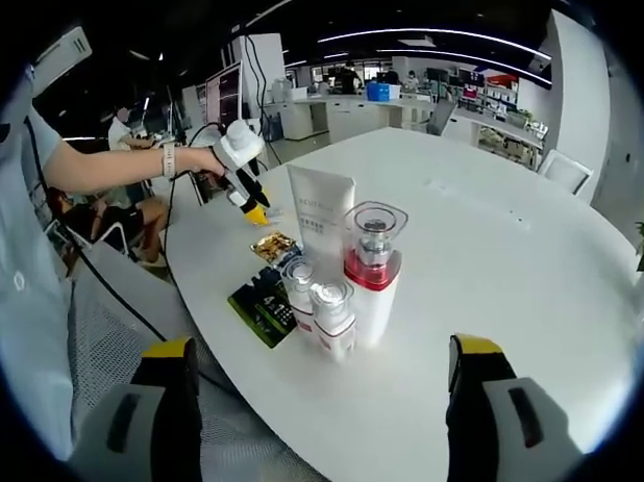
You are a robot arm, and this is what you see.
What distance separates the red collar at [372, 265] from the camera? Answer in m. Maybe 0.146 meters.
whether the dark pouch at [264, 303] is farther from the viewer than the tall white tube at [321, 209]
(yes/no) yes
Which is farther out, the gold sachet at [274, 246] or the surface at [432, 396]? The farther one is the gold sachet at [274, 246].
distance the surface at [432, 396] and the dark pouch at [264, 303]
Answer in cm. approx 24.2 centimeters
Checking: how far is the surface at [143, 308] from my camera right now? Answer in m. The surface at [143, 308] sits about 0.218 meters away.
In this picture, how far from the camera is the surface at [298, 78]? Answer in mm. It's roughly 4441 millimeters from the lens.
